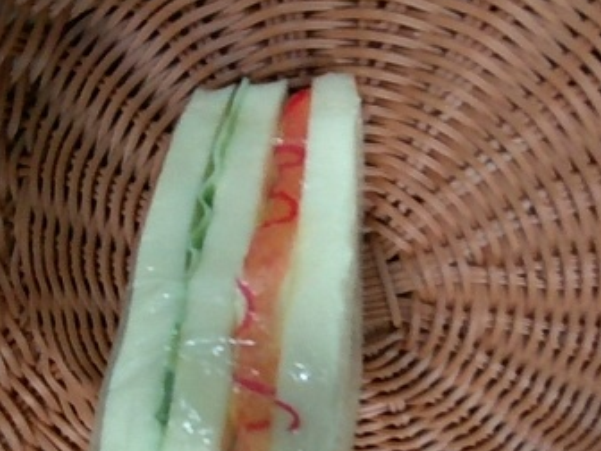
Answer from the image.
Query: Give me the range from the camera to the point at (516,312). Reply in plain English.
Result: I'd say 0.212 meters.
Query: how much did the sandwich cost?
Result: i can't tell the price from the photo.
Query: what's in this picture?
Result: a plastic-wrapped sandwich with pale bread and green and orange-red fillings is lying in a brown woven basket.
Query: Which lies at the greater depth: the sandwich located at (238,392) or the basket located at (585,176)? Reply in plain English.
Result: The basket is more distant.
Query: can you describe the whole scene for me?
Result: it's a close view into a brown wicker basket that fills the background. a wrapped sandwich lies in it, running off the bottom of the frame, with three pale slices of bread, a thin green layer and an orange layer with red squiggles. the clear wrapping catches some light in shiny spots.
